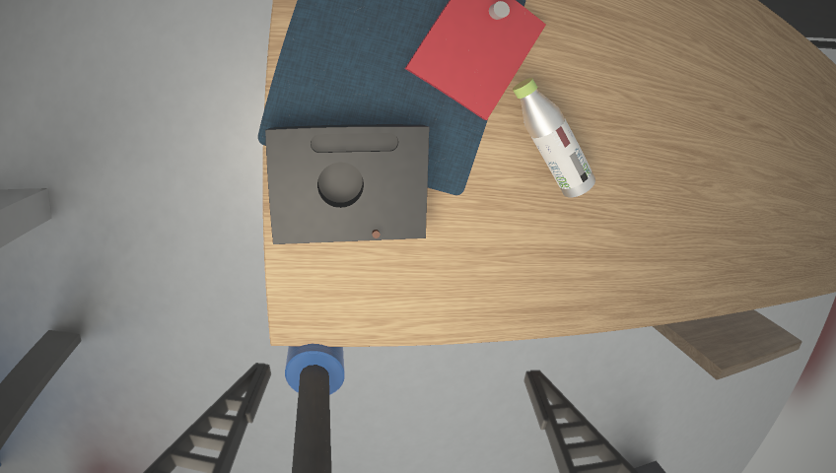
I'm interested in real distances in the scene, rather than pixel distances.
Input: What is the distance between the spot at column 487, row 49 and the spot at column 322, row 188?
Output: 26.8 centimetres
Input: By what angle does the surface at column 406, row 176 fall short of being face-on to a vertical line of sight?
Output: 0°
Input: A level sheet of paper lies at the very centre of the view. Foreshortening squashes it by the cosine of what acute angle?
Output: 22°
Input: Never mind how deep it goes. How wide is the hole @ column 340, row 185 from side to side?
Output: 5.4 centimetres
